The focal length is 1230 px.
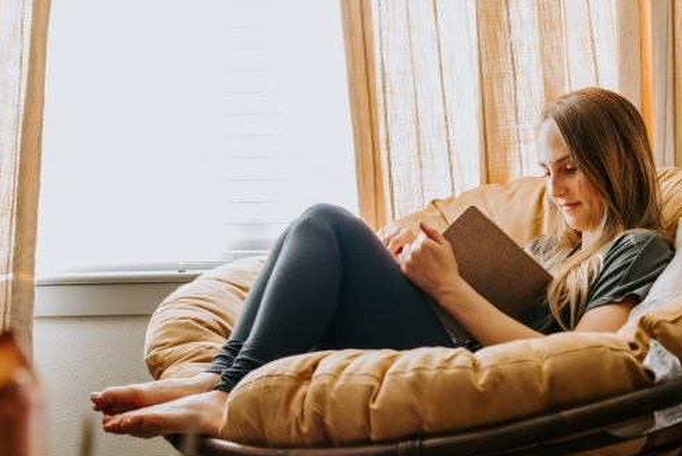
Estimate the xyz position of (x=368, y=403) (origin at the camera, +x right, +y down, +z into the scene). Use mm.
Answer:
(33, 213, 1521)

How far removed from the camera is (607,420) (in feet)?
4.84

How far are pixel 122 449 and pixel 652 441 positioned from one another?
1364mm

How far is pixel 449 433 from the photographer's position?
1.50 m

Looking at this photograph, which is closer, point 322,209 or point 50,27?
point 322,209

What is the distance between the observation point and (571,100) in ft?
7.13

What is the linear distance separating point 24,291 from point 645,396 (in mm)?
1449

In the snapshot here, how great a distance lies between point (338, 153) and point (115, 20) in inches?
23.2

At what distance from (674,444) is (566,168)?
2.20 ft

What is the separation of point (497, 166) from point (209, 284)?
675mm

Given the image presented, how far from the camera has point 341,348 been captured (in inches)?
85.3

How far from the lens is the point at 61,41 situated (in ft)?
9.00

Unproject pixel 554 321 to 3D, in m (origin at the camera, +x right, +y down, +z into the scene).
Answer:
(0.36, 0.16, 2.15)

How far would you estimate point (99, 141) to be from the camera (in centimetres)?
275

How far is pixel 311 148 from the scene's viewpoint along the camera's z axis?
2749mm

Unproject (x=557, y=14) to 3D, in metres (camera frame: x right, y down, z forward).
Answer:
(0.45, -0.44, 2.55)

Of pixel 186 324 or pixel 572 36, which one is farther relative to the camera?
pixel 572 36

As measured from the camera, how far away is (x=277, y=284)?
204cm

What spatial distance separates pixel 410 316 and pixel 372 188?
0.49 metres

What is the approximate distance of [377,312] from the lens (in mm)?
2113
